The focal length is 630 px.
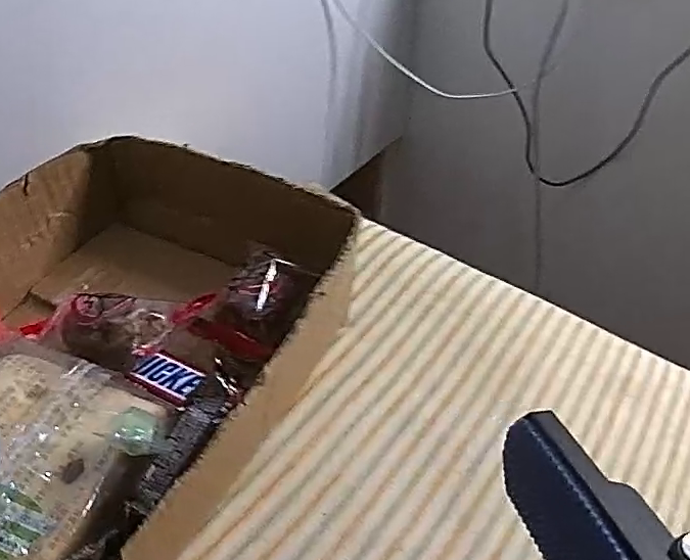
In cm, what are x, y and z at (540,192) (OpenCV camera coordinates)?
(21.4, -9.1, 65.8)

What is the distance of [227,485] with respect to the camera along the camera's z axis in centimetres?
23.6

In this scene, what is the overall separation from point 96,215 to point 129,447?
0.18m

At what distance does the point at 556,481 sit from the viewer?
94 mm

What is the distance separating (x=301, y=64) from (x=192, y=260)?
0.786 ft

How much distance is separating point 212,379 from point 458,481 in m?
0.12

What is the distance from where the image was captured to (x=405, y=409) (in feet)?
0.93

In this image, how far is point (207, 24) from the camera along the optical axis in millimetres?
393

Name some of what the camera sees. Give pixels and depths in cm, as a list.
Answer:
- striped cloth [423,510]: 24.6 cm

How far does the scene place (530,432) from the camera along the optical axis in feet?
0.34

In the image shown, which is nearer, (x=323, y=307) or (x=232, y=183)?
(x=323, y=307)

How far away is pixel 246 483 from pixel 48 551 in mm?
91

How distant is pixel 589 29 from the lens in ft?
1.74

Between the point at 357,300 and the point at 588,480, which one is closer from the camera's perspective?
the point at 588,480

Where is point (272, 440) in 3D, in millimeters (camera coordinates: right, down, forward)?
(-30, 70, 268)

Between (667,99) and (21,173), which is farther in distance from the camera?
(667,99)

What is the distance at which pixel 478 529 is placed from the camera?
0.786 ft

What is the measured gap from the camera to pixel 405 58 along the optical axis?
655 mm
